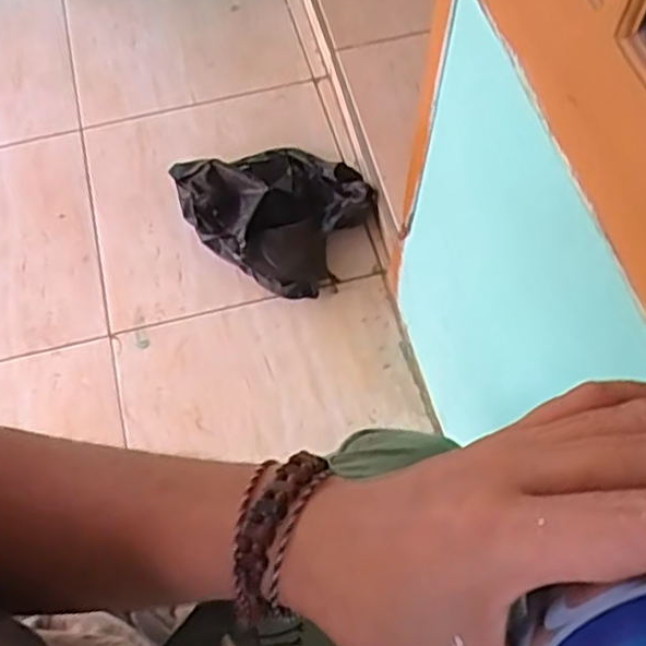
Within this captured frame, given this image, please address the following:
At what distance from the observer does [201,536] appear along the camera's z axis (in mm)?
266

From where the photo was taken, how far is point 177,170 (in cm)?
109.5

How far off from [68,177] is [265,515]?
3.592 ft

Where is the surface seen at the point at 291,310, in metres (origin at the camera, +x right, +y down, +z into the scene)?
(-0.045, -0.018, 1.095)

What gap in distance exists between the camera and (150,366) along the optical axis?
41.14 inches

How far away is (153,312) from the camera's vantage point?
107.1cm

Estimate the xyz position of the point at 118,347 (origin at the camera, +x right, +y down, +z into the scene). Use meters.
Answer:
(-0.285, 0.034, 1.058)

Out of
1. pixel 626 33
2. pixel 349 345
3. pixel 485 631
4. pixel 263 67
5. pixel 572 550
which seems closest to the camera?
pixel 572 550

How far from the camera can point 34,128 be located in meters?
1.273

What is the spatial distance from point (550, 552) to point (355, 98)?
113.2 cm

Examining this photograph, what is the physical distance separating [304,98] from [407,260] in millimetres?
492

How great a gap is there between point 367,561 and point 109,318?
3.001 ft

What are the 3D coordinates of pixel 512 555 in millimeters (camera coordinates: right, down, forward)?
(49, 60, 202)

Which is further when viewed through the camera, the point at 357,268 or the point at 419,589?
the point at 357,268

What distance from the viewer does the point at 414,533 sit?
0.727ft

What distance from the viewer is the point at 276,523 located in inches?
9.87

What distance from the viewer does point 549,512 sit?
0.655 ft

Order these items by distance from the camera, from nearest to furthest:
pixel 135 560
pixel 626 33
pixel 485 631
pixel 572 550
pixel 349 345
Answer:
1. pixel 572 550
2. pixel 485 631
3. pixel 135 560
4. pixel 626 33
5. pixel 349 345

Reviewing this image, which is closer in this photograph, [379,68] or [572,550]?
[572,550]

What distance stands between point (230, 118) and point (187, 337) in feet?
1.417

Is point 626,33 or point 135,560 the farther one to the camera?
point 626,33

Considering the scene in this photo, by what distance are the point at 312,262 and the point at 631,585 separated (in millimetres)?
915

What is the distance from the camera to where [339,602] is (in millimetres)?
236
